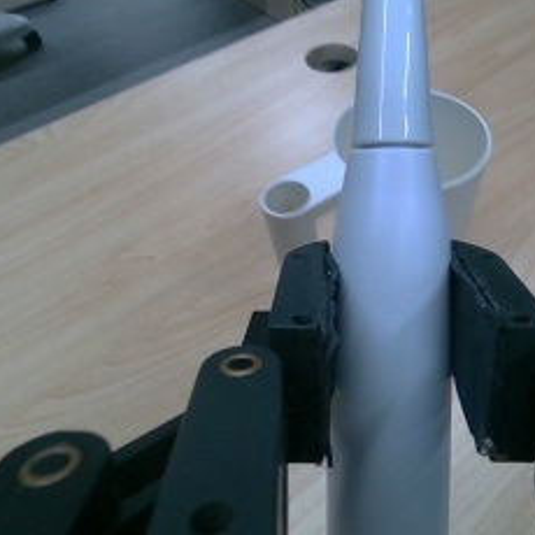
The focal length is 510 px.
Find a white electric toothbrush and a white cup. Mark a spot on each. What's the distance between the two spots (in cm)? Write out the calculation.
White electric toothbrush: at (391, 403), depth ≈ 9.2 cm
White cup: at (298, 194), depth ≈ 22.0 cm
Difference in the image plane ≈ 5.9 cm
Depth difference = 22.0 - 9.2 = 12.8 cm
Straight-line distance = √(difference in the image plane² + depth difference²) = √(5.9² + 12.8²) = 14.1 cm
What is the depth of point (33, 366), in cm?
27.5
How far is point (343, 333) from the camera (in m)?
0.095
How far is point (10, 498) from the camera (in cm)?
5.2
